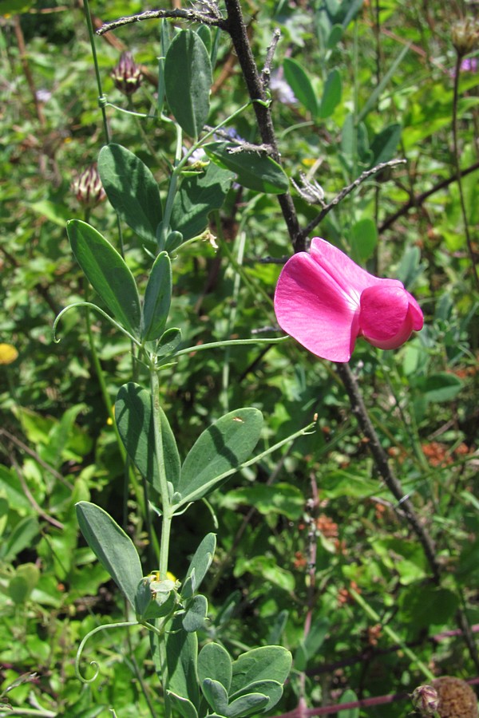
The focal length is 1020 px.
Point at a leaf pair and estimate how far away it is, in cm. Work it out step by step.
Position in the image: (201, 455)
Endpoints: (118, 430), (246, 459)
Span in pixels = sqrt((246 - 118)^2 + (459 - 430)^2) = 131 px
True span ≈ 2.8 cm
Distance = focal length * true span / span in pixels = 1020 * 2.8 / 131 = 21.8 cm
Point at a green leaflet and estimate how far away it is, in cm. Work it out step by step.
Position in the image: (106, 274)
Endpoints: (73, 219), (139, 334)
Span in pixels = sqrt((139 - 73)^2 + (334 - 219)^2) = 133 px
True span ≈ 2.6 cm
Distance = focal length * true span / span in pixels = 1020 * 2.6 / 133 = 19.9 cm
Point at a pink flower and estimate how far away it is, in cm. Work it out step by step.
Position in the image: (342, 304)
Endpoints: (278, 285), (421, 328)
Span in pixels = sqrt((421 - 278)^2 + (328 - 285)^2) = 149 px
True span ≈ 3.1 cm
Distance = focal length * true span / span in pixels = 1020 * 3.1 / 149 = 21.2 cm
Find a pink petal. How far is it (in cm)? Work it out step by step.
Position in the image: (316, 309)
Endpoints: (287, 261), (348, 360)
Span in pixels = sqrt((348 - 287)^2 + (360 - 261)^2) = 116 px
True span ≈ 2.4 cm
Distance = focal length * true span / span in pixels = 1020 * 2.4 / 116 = 21.1 cm
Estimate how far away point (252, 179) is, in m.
0.219
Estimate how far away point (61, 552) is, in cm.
32.2
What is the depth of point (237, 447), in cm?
21.5
